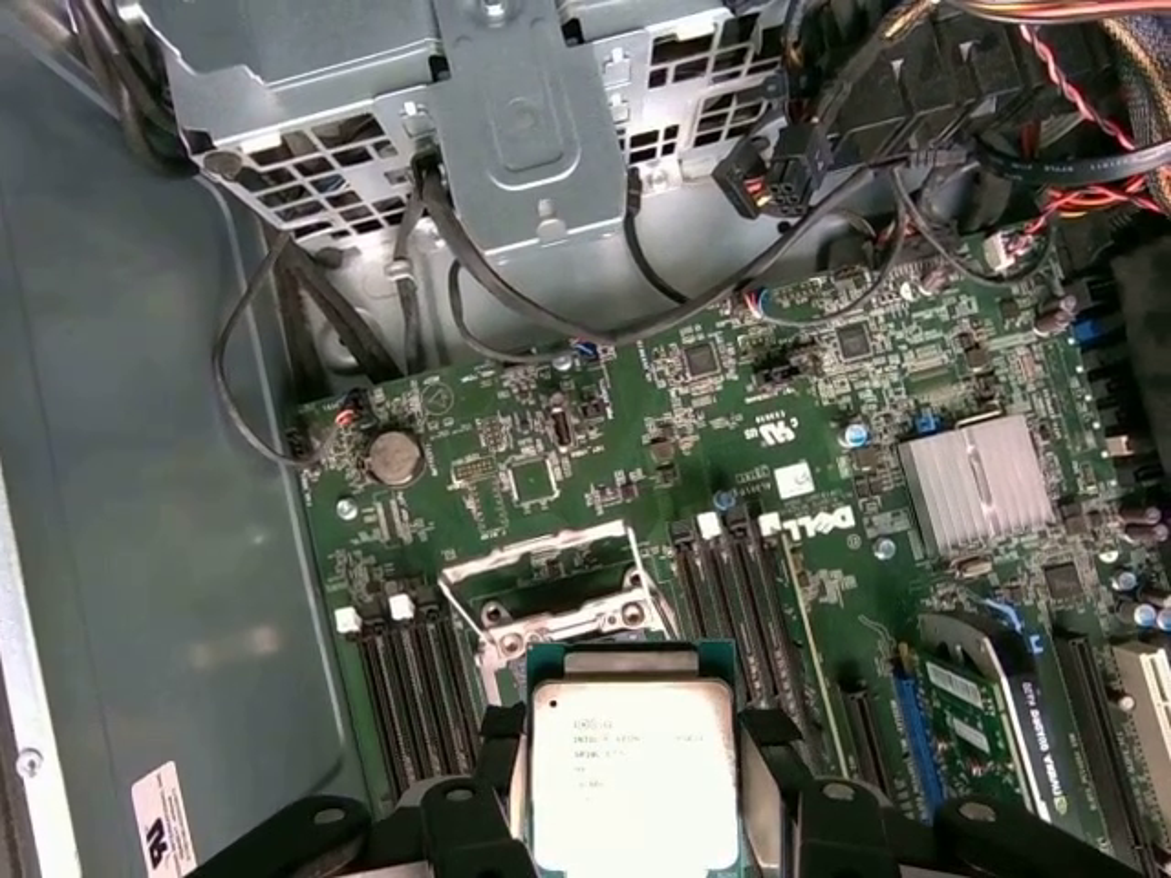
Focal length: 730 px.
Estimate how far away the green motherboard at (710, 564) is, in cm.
27.8
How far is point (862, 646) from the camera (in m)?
0.271
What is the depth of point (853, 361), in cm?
27.7
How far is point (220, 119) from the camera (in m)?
0.209
